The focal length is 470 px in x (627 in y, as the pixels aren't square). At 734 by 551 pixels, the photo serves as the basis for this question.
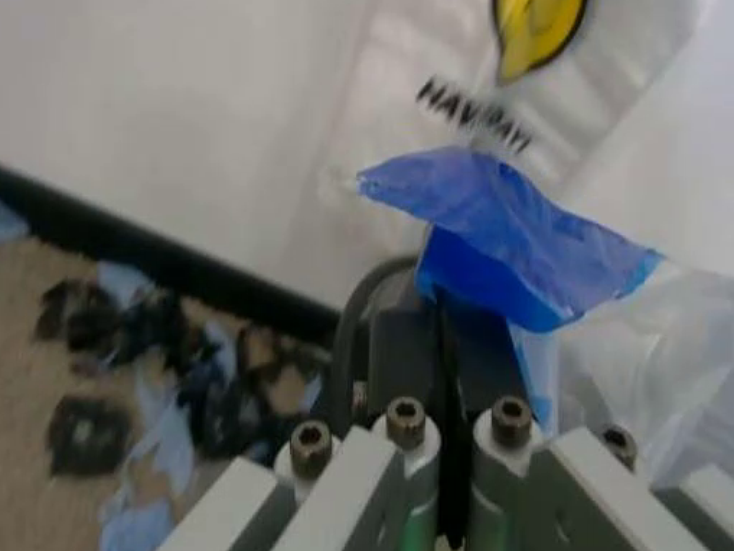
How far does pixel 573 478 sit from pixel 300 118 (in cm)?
41.8

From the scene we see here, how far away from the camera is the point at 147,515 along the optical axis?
0.387 meters

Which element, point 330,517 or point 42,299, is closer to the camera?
point 330,517

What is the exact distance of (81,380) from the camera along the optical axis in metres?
0.424

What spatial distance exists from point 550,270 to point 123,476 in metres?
0.399

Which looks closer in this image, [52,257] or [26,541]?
[26,541]

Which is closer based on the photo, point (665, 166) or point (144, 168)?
point (144, 168)

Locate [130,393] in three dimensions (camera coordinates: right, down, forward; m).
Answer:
(-0.219, 0.082, 0.440)

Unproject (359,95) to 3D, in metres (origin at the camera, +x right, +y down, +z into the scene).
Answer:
(-0.005, -0.107, 0.379)

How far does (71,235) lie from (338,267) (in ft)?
0.888

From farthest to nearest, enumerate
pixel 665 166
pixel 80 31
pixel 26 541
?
pixel 665 166
pixel 80 31
pixel 26 541

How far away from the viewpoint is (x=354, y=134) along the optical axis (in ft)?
1.251

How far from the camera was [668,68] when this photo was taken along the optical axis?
466mm

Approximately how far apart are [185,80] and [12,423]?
0.253 m

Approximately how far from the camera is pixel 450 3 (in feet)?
1.124

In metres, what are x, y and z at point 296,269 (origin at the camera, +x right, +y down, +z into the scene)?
(-0.080, -0.004, 0.541)

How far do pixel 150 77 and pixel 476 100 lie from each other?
28.2cm

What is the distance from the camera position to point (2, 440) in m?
0.369

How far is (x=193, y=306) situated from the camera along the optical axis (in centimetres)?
52.8

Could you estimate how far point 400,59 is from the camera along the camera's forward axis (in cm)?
36.2

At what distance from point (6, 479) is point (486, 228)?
40.5 centimetres

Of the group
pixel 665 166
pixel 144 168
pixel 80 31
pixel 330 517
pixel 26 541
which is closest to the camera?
pixel 330 517

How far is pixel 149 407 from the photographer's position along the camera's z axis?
0.439 metres
